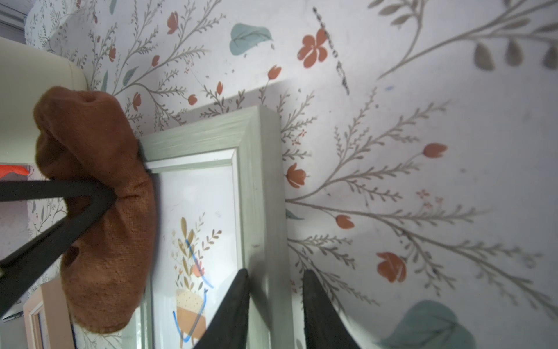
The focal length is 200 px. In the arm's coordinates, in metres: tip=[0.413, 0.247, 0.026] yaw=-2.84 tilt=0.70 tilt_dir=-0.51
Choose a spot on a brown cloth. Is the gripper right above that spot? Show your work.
Brown cloth: at (88, 147)
Spot straight below the gripper: (277, 282)
Error right in the picture ≈ -0.113 m
Error up in the picture ≈ 0.064 m
Picture right, in the arm's axes = (cos(yaw), sin(yaw)) = (cos(-2.84), sin(-2.84)) = (-0.955, -0.297)
Picture up, in the arm's axes = (-sin(yaw), cos(yaw)) = (0.297, -0.955)
Move = error right * picture right + error up * picture up = -0.113 * (-0.955, -0.297) + 0.064 * (0.297, -0.955) = (0.127, -0.028) m
New position = tip + move = (0.413, 0.247) + (0.127, -0.028) = (0.540, 0.219) m
Length of the move = sqrt(0.127^2 + (-0.028)^2) = 0.130 m
Lined up (within 0.02 m)? 0.130 >= 0.02, so no
